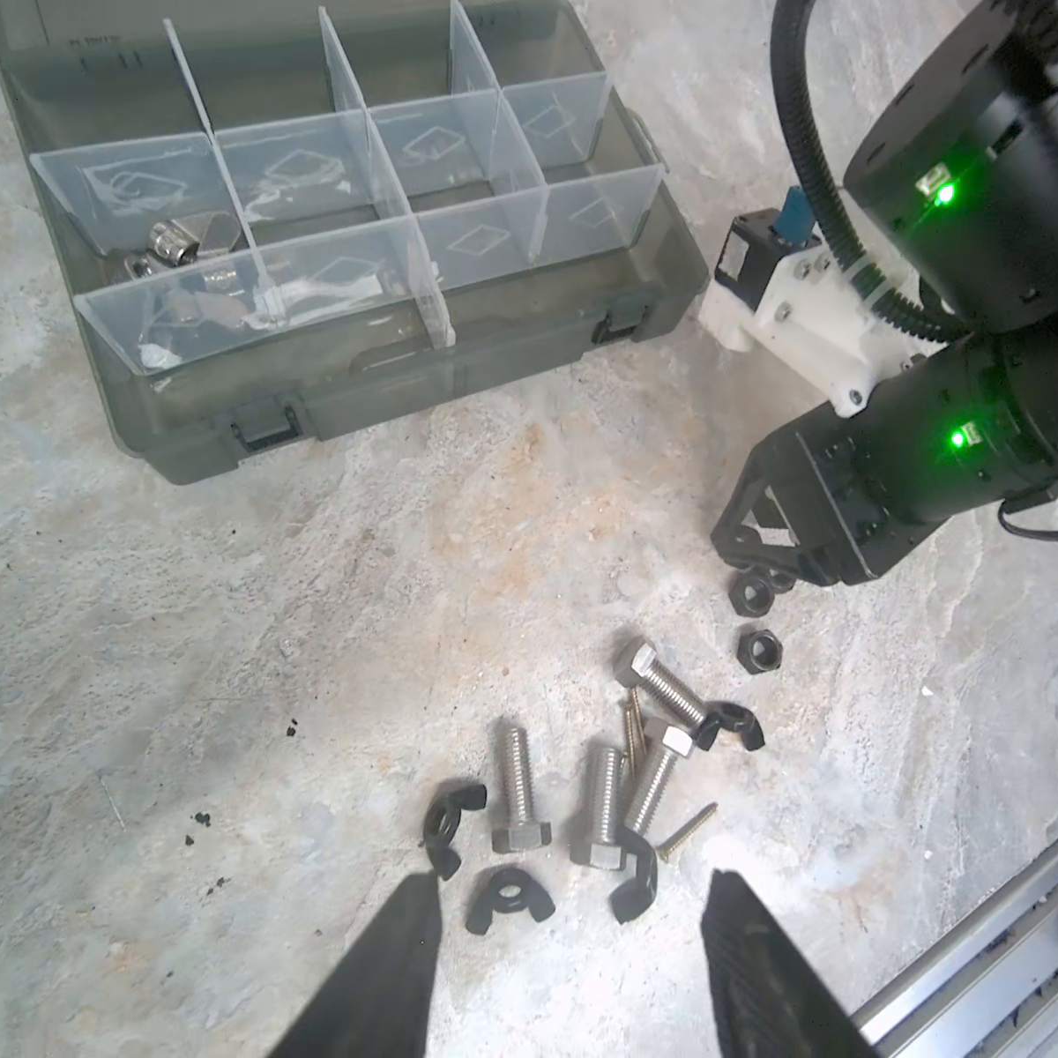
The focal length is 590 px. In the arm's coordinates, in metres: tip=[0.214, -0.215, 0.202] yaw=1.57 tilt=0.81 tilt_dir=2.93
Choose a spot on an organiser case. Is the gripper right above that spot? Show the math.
Organiser case: at (398, 376)
Spot straight below the gripper: (475, 821)
Error right in the image ≈ -0.048 m
Error up in the image ≈ 0.185 m
Image right, in the arm's axes = (cos(yaw), sin(yaw)) = (cos(1.57), sin(1.57)) = (0.001, 1.000)
Image up, in the arm's axes = (-sin(yaw), cos(yaw)) = (-1.000, 0.001)
Move = error right * image right + error up * image up = -0.048 * (0.001, 1.000) + 0.185 * (-1.000, 0.001) = (-0.185, -0.048) m
Target = tip + move = (0.214, -0.215) + (-0.185, -0.048) = (0.029, -0.263) m
Distance to move = sqrt((-0.185)^2 + (-0.048)^2) = 0.191 m
Lined up (within 0.02 m)? 0.191 >= 0.02, so no
